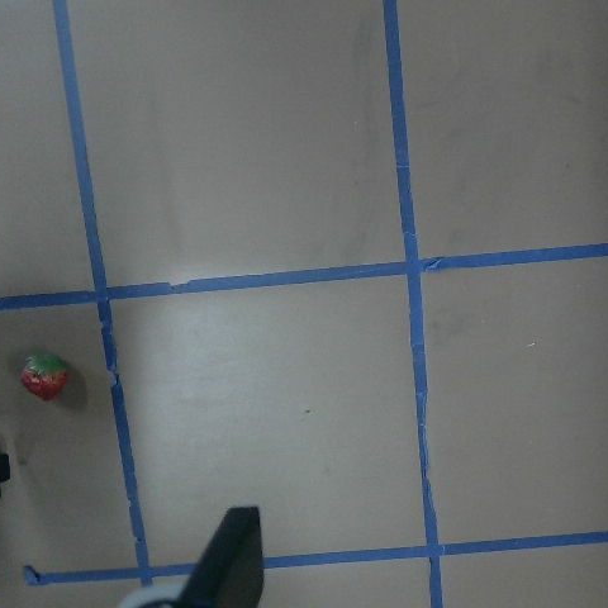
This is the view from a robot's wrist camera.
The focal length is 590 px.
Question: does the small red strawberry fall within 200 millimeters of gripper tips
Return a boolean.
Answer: false

